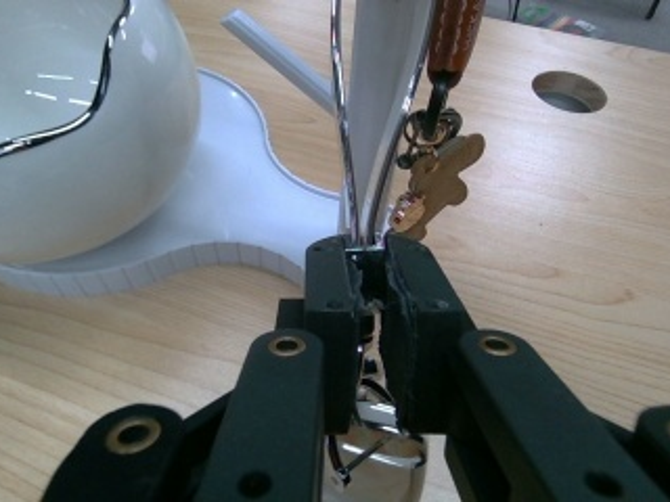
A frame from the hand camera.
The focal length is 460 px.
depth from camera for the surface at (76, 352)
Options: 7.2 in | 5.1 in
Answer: 7.2 in
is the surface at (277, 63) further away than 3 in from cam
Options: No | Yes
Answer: Yes
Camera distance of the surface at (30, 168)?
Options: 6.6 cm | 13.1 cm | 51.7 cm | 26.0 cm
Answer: 13.1 cm
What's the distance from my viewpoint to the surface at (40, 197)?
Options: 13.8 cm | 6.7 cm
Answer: 13.8 cm
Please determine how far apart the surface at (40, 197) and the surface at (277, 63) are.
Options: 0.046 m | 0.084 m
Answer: 0.084 m
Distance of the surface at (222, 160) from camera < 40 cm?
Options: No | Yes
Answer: Yes
